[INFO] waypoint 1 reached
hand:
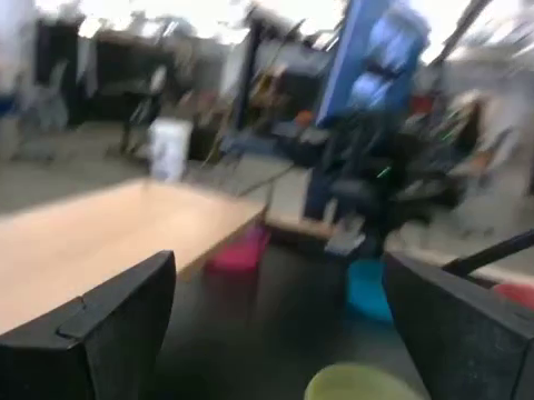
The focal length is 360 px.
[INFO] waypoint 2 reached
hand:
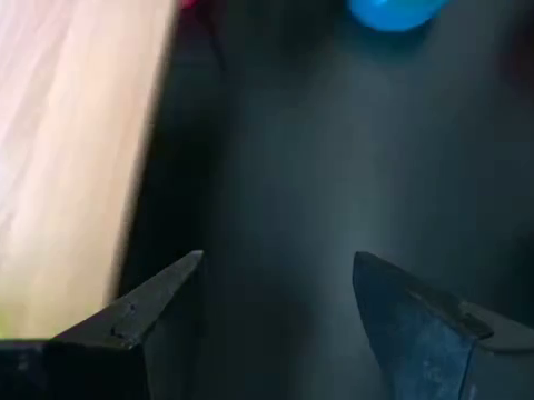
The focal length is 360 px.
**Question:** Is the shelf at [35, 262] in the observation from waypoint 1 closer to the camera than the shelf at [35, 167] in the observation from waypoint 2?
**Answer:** No.

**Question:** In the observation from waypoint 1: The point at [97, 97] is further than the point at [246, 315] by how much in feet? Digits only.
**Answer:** 12.0

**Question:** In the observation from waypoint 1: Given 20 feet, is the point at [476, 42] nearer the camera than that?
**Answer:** Yes.

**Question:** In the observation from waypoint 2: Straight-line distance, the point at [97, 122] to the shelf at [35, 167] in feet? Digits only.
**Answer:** 0.2

